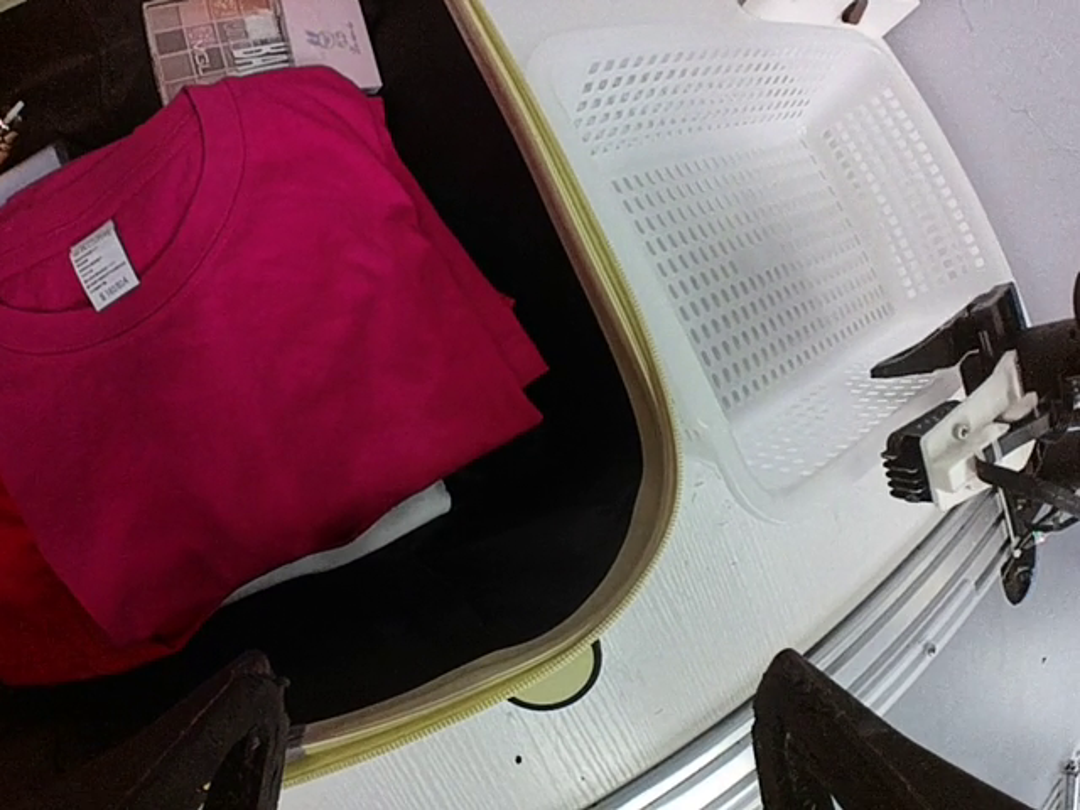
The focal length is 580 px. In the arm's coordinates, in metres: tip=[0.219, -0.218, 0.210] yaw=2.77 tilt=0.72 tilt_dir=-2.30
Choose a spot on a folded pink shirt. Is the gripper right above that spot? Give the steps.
Folded pink shirt: pixel (253, 372)
Where the gripper would land: (417, 594)
Gap right in the picture: about -0.074 m
Gap up in the picture: about 0.089 m
Picture right, in the arm's axes = (cos(yaw), sin(yaw)) = (cos(2.77), sin(2.77)) = (-0.932, 0.363)
Picture up, in the arm's axes = (-sin(yaw), cos(yaw)) = (-0.363, -0.932)
Move = gap right * picture right + gap up * picture up = -0.074 * (-0.932, 0.363) + 0.089 * (-0.363, -0.932) = (0.037, -0.110) m
Target = tip + move = (0.219, -0.218) + (0.037, -0.110) = (0.256, -0.328) m
Length of the move = sqrt(0.037^2 + (-0.110)^2) = 0.116 m
Lined up (within 0.02 m)? 0.116 >= 0.02, so no
